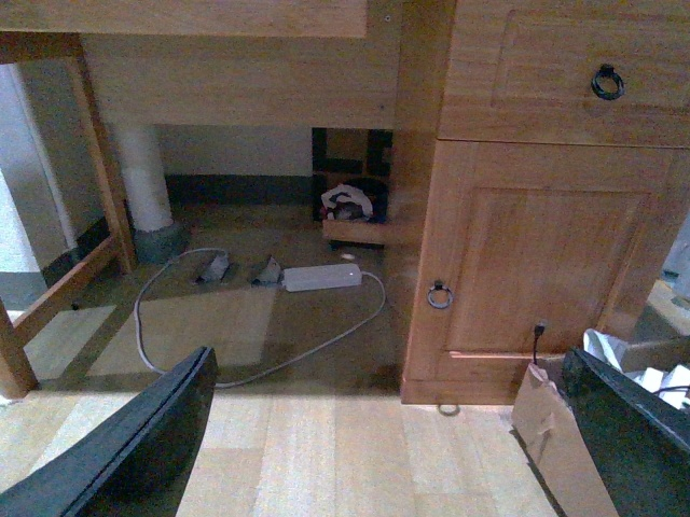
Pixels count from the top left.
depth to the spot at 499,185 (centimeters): 60.2
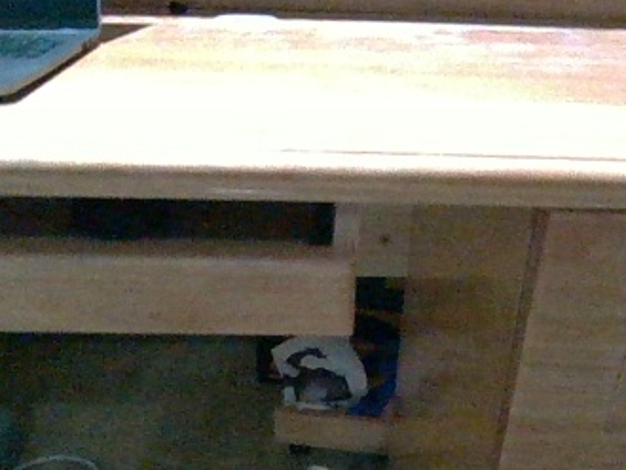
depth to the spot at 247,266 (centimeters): 37.0
